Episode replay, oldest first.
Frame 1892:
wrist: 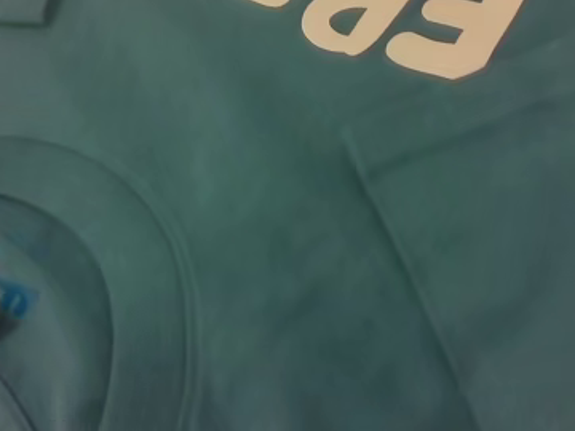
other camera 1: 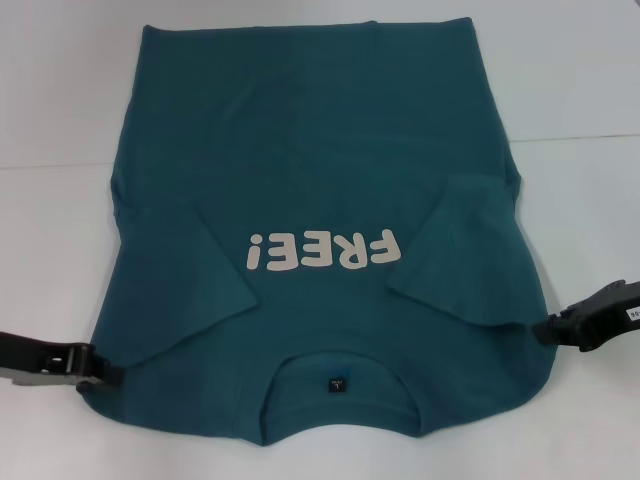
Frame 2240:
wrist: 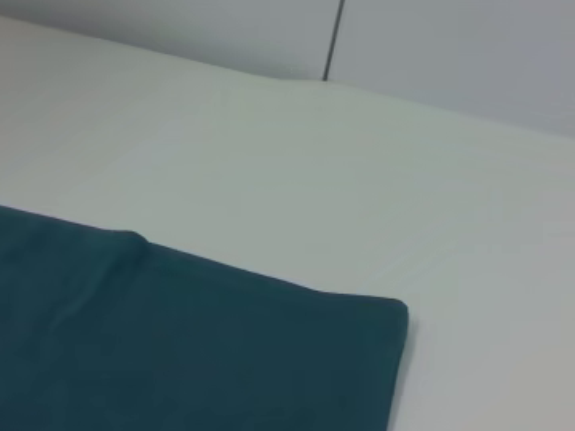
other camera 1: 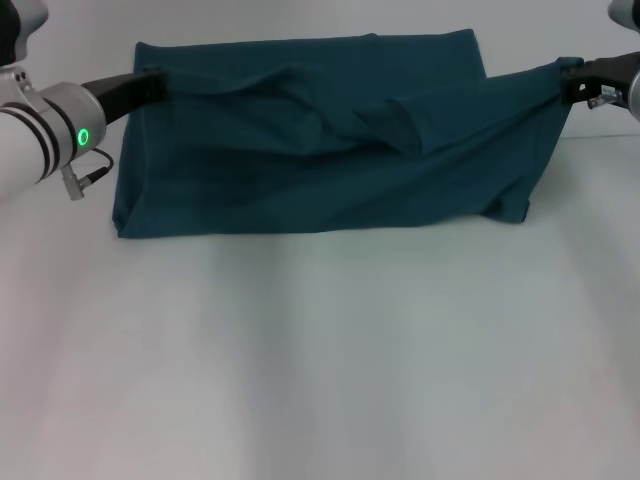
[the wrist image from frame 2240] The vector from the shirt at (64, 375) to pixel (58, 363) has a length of 9 millimeters.
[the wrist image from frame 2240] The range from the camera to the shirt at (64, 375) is 448 millimeters.
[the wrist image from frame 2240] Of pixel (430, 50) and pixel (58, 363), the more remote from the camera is pixel (430, 50).
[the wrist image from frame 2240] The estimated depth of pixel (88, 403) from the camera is 435 millimeters.
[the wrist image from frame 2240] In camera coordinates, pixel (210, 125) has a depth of 721 millimeters.
